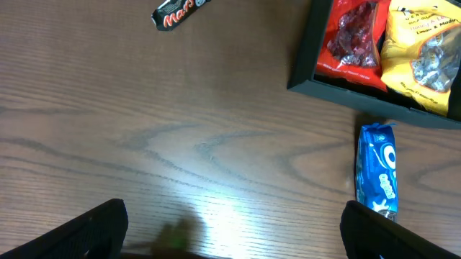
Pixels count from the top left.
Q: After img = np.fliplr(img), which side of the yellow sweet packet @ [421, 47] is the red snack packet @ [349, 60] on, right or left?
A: right
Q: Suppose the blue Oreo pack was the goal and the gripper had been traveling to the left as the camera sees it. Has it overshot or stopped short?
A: overshot
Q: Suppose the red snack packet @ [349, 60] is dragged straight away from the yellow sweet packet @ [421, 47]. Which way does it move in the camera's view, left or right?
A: left
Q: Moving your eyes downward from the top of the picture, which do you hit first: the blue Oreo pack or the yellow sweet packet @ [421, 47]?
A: the yellow sweet packet
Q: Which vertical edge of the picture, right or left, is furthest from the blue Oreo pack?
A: left
